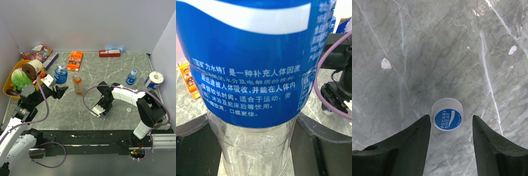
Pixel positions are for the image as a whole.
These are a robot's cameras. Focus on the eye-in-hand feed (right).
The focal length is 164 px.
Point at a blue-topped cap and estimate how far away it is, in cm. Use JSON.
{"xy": [447, 113], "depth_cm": 14.6}
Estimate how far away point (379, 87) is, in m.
0.143
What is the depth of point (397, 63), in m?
0.134
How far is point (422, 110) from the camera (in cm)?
16.1
